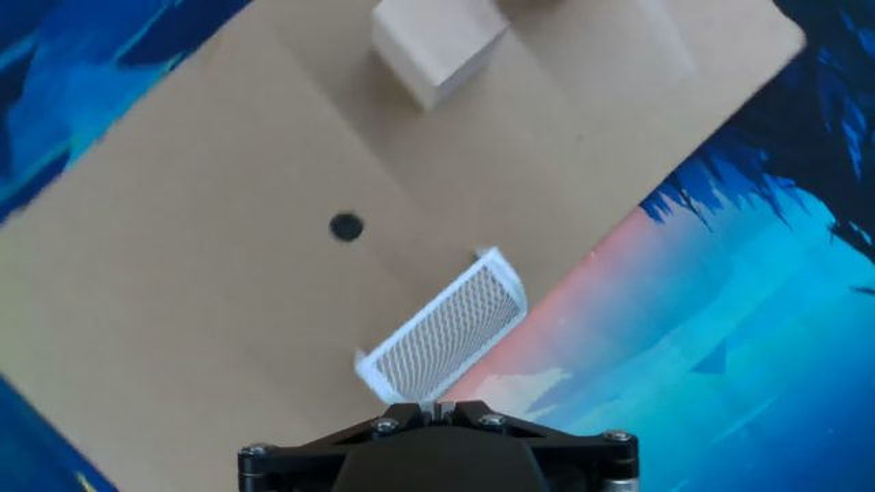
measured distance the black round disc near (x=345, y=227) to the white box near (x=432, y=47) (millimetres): 136
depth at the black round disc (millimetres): 433
